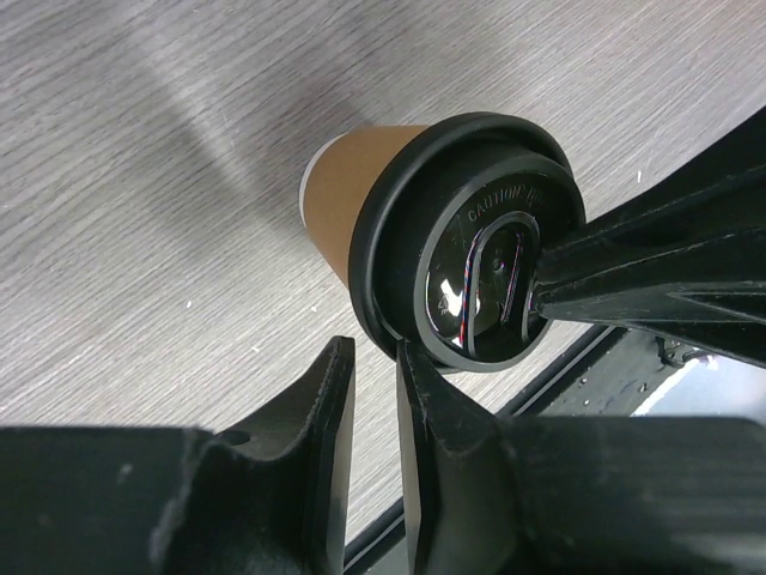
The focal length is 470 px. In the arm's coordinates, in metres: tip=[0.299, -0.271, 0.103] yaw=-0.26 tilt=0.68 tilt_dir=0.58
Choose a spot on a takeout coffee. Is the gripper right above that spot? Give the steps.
Takeout coffee: at (432, 218)
Where the gripper would land: (284, 264)
Error right in the image ~ 0.010 m
Error up in the image ~ 0.044 m
Image right, in the arm's axes = (cos(yaw), sin(yaw)) = (cos(-0.26), sin(-0.26)) = (0.966, -0.257)
Image up, in the arm's axes = (-sin(yaw), cos(yaw)) = (0.257, 0.966)
Move = error right * image right + error up * image up = 0.010 * (0.966, -0.257) + 0.044 * (0.257, 0.966) = (0.021, 0.040) m
Target = tip + move = (0.299, -0.271) + (0.021, 0.040) = (0.320, -0.231) m
Distance to move = sqrt(0.021**2 + 0.040**2) = 0.045 m
Lined up (within 0.02 m)? 0.045 >= 0.02, so no
